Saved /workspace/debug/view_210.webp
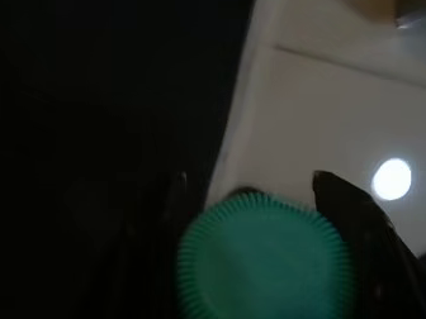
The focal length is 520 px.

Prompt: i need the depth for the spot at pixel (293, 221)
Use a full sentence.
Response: The distance between the camera and the spot at pixel (293, 221) comes out to 3.5 in.

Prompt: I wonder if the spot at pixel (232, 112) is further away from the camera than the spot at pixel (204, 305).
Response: Yes

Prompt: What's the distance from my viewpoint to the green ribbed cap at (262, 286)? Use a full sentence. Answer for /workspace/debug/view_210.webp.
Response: The z-distance from the camera to the green ribbed cap at (262, 286) is 3.1 in.

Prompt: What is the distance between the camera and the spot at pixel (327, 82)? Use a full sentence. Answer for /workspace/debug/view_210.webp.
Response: From the lens, the spot at pixel (327, 82) is about 25.2 in away.

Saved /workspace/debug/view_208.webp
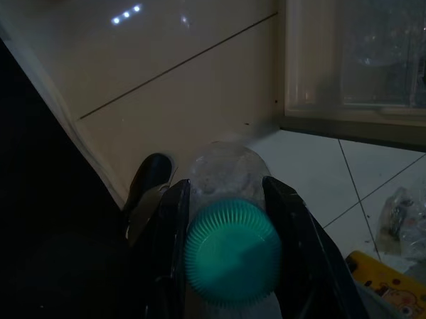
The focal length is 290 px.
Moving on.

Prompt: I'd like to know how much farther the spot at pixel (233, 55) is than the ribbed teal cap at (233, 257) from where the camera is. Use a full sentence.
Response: The spot at pixel (233, 55) is farther from the camera than the ribbed teal cap at (233, 257) by 23.7 in.

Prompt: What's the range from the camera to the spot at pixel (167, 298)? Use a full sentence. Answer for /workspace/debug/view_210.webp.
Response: The distance between the camera and the spot at pixel (167, 298) comes out to 3.1 in.

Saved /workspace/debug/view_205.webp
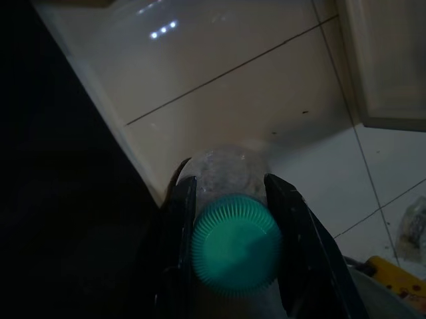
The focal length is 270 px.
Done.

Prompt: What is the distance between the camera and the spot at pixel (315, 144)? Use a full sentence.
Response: The camera is separated from the spot at pixel (315, 144) by 30.8 in.

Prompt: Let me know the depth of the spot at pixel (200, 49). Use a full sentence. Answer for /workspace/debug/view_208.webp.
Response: From the lens, the spot at pixel (200, 49) is about 25.8 in away.

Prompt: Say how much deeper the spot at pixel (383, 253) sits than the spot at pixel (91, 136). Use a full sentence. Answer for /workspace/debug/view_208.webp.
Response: The spot at pixel (383, 253) sits deeper in the scene than the spot at pixel (91, 136), by 12.0 in.

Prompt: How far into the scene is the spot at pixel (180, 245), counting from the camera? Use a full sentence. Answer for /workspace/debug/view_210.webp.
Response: The spot at pixel (180, 245) lies at roughly 3.4 in from the camera.

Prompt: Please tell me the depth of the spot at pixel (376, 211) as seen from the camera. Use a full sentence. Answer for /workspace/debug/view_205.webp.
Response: The estimated depth of the spot at pixel (376, 211) from the camera is 33.4 in.

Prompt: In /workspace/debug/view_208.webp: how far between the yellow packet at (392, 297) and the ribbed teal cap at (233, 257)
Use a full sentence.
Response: The 3D distance between the yellow packet at (392, 297) and the ribbed teal cap at (233, 257) comes to 33.7 in.

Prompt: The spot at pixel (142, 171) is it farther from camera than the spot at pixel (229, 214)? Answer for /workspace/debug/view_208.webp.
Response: Yes

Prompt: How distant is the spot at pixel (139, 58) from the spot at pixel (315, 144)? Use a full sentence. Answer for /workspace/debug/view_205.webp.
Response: Measured in 3D, the distance from the spot at pixel (315, 144) to the spot at pixel (139, 58) is 20.7 in.

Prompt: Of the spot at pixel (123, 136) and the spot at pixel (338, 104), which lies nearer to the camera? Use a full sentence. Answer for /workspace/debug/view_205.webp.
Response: In the depth comparison of the spot at pixel (123, 136) and the spot at pixel (338, 104), the closer one is the spot at pixel (123, 136).

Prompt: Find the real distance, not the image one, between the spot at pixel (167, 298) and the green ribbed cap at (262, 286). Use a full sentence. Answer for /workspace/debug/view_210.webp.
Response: A string stretched from the spot at pixel (167, 298) to the green ribbed cap at (262, 286) would measure 0.6 in.

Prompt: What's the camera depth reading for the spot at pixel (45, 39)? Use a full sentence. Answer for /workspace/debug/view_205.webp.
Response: The image puts the spot at pixel (45, 39) at a depth of 23.8 in.

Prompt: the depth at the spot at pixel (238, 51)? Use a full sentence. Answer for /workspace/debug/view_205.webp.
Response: From the lens, the spot at pixel (238, 51) is about 26.3 in away.

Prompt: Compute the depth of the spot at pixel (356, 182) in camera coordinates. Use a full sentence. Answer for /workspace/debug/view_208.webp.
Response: The estimated depth of the spot at pixel (356, 182) from the camera is 33.8 in.

